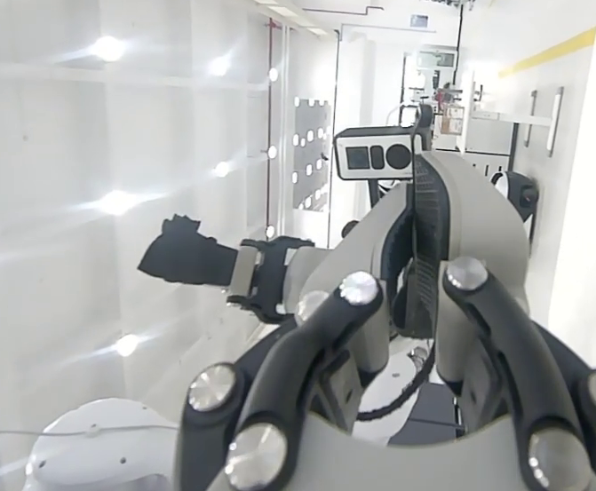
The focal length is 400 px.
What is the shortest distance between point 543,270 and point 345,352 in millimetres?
2900

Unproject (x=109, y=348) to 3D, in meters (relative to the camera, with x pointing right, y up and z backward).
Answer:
(-1.951, -1.061, -5.477)

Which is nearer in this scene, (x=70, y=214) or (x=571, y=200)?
(x=571, y=200)

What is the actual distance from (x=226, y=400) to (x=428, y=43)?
710.0 centimetres

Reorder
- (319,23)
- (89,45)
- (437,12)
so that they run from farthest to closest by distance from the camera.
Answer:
(319,23) > (437,12) > (89,45)

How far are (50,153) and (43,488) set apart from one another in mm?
4736

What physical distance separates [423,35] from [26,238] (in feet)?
18.765

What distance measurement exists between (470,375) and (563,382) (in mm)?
24

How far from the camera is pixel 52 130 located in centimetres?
459.9

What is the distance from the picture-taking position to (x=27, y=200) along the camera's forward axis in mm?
4548

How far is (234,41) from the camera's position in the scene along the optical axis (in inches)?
246.18

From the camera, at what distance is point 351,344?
0.084m

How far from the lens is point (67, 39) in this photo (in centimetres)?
453.8

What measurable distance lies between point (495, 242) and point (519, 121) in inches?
118.98

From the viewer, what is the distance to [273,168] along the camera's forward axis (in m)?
7.493

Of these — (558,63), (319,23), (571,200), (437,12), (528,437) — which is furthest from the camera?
(319,23)

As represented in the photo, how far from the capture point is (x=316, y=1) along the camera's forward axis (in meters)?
6.398

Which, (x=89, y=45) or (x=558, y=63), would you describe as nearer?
(x=558, y=63)

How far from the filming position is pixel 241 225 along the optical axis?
7015 mm

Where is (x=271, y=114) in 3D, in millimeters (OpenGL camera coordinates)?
(-437, 2365, -7222)

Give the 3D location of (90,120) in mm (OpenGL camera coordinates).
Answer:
(-2108, 1394, -4842)

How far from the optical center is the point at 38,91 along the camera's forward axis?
4422mm

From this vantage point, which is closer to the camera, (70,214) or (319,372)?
(319,372)
